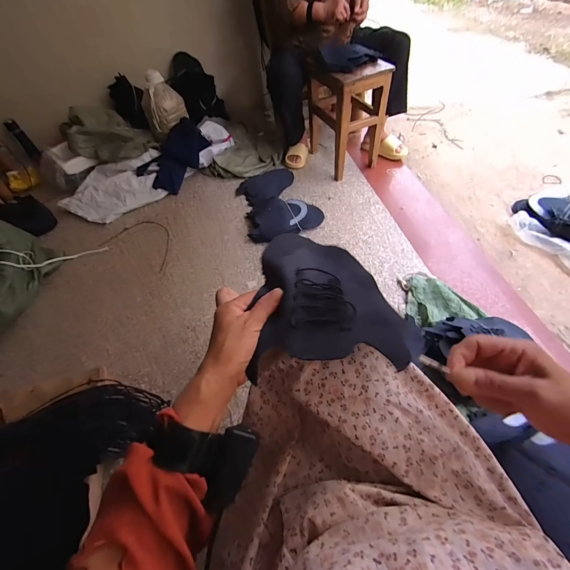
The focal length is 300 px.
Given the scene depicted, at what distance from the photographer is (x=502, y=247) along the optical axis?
3.763 feet

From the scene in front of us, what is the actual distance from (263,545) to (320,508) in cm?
8.6

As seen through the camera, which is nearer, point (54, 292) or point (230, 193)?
point (54, 292)

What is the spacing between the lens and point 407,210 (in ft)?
4.268

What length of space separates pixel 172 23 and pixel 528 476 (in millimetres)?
2616

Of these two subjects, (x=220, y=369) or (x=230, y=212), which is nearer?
(x=220, y=369)

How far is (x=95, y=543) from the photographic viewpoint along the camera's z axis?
229 mm

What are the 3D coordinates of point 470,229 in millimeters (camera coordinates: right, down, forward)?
(741, -221, 1187)

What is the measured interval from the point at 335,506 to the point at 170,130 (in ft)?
5.456

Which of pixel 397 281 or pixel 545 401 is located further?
pixel 397 281

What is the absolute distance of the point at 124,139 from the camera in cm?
147.3

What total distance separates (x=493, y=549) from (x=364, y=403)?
14.2 centimetres

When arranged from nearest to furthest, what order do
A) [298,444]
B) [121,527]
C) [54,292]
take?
1. [121,527]
2. [298,444]
3. [54,292]

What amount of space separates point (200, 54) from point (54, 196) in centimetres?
126.8

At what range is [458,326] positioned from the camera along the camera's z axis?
0.830m

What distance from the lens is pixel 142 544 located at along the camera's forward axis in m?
0.230

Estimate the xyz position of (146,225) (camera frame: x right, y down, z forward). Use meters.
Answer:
(-0.621, -0.267, 1.335)

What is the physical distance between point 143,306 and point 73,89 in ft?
5.302

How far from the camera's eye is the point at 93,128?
1.444 metres

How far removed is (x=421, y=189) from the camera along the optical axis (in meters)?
1.340

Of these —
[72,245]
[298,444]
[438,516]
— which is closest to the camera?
[438,516]

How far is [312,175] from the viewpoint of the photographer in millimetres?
1456

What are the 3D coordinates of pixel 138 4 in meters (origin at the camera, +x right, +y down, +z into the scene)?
(-0.859, -1.651, 1.747)
